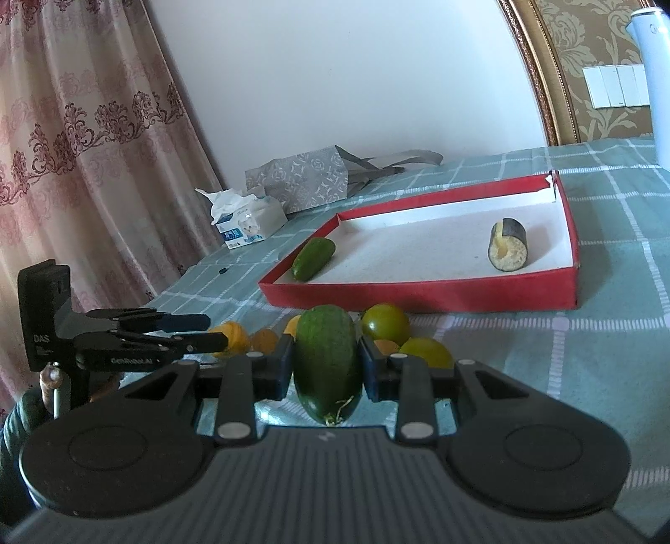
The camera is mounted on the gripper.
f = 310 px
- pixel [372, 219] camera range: 44.3 centimeters
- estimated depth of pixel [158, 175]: 113.8 centimeters
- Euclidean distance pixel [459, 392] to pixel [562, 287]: 14.7 centimeters
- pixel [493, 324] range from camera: 19.7 centimeters
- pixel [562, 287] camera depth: 16.1 centimeters
